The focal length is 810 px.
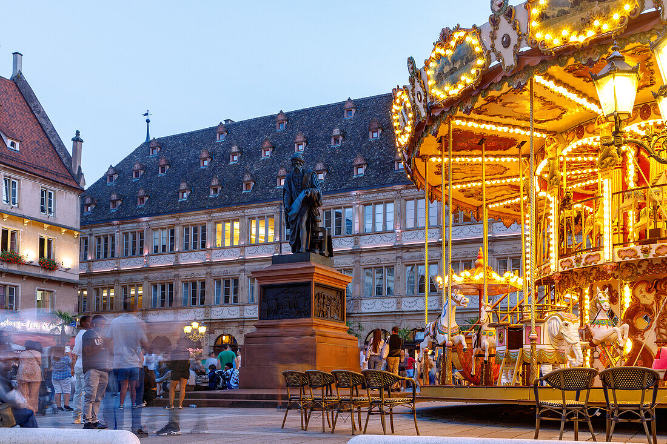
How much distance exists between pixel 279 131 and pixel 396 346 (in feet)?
112

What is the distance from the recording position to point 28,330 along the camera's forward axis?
13.0 metres

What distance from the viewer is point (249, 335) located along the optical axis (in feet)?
55.0

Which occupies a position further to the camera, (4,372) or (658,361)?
(658,361)

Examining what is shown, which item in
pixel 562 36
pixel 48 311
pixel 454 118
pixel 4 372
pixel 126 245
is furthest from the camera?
pixel 126 245

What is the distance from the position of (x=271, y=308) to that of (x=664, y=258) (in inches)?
307

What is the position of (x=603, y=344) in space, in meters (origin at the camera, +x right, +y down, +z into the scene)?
(4.18, 1.90, 12.60)

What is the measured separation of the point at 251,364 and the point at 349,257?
88.7ft

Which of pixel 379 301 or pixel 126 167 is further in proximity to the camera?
pixel 126 167

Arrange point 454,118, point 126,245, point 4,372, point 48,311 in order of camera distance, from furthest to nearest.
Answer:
point 126,245 > point 48,311 > point 454,118 > point 4,372

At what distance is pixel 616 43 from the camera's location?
11.0m

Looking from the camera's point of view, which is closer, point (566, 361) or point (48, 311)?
point (566, 361)

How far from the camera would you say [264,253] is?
45688 mm

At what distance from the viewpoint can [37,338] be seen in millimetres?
12445

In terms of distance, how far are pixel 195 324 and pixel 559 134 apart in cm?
1474

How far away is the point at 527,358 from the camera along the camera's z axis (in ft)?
41.4

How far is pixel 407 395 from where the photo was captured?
17.0 m

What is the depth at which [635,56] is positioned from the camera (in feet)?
40.6

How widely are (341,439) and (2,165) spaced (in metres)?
35.6

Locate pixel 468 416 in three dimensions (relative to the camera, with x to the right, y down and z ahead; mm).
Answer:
(2170, 3131, 13070)

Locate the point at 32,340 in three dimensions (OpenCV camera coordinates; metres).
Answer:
(-4.37, 1.71, 11.78)

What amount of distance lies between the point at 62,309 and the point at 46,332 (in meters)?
30.2

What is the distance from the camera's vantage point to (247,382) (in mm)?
16688
